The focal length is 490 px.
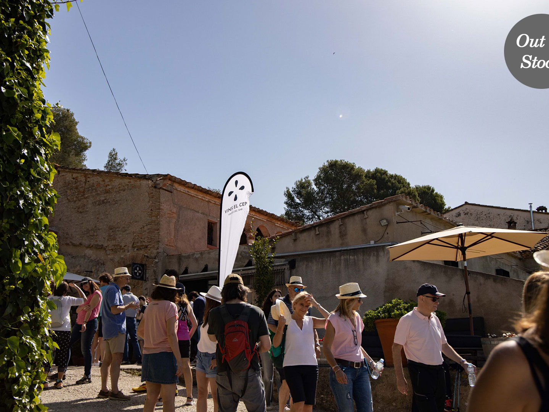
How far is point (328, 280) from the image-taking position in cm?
1451

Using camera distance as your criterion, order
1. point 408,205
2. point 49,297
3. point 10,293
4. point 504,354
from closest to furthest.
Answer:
point 504,354
point 10,293
point 49,297
point 408,205

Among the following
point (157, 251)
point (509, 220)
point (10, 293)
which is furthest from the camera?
point (509, 220)

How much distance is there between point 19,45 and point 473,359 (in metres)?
7.42

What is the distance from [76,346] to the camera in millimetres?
11420

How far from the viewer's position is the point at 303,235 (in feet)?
54.0

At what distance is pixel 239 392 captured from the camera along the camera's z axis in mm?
4625

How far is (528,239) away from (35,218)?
7.79m

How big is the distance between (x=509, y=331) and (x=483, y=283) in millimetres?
1232

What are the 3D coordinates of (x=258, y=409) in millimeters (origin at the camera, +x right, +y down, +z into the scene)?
(-153, 1936, 4657)

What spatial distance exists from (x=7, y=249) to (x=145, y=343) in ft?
7.19

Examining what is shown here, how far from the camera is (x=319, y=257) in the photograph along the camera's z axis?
14.9 meters

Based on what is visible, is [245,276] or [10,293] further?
[245,276]

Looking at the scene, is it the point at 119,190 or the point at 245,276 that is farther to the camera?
the point at 119,190

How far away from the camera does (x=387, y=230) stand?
1518 cm

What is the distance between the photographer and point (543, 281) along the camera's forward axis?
1.85 m

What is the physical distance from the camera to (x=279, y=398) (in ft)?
22.2

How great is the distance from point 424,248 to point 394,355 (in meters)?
4.15

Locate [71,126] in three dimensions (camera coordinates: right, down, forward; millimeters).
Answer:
(-14698, -5731, 35788)

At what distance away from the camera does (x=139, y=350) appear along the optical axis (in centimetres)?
1151

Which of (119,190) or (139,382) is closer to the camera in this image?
(139,382)

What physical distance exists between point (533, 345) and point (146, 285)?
18.5 m

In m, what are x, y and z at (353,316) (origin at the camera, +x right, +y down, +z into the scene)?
(0.93, 1.31, 5.79)
